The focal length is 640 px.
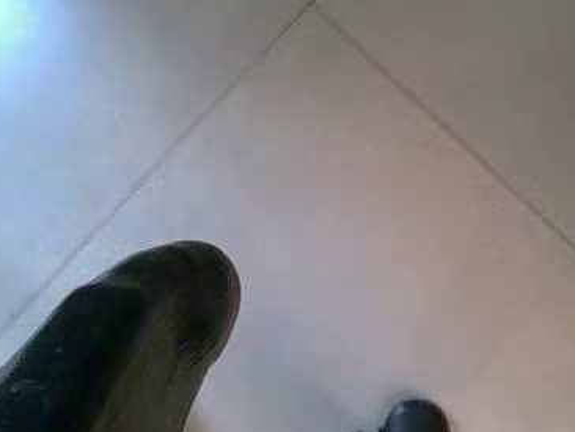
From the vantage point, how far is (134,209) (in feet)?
2.191

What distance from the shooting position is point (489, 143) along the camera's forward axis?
1.957 feet

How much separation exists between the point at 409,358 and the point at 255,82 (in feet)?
1.026

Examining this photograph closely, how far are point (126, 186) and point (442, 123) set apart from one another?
324 millimetres

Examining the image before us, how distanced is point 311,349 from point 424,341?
0.110m

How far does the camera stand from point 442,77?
60.9 centimetres

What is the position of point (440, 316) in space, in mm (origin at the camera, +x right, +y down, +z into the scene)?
(147, 97, 596)

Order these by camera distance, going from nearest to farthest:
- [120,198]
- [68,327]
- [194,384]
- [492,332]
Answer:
[68,327] < [194,384] < [492,332] < [120,198]

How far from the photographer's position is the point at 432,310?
0.598 metres

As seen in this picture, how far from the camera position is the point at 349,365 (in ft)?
2.004

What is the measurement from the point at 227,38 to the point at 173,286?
60.8cm

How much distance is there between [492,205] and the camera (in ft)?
1.943

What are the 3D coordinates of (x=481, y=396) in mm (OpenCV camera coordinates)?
(184, 172, 583)

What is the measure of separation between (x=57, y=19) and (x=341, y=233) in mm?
373

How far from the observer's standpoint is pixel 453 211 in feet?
1.967

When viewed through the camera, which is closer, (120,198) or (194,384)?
(194,384)

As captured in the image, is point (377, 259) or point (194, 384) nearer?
point (194, 384)

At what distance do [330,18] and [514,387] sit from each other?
40.2 cm

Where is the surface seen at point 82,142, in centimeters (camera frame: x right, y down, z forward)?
(-20.8, -7.5, 68.5)

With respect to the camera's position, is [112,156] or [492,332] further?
[112,156]

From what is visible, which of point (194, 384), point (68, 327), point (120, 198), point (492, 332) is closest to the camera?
point (68, 327)

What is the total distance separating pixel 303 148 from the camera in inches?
24.96

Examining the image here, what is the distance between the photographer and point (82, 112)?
0.688m
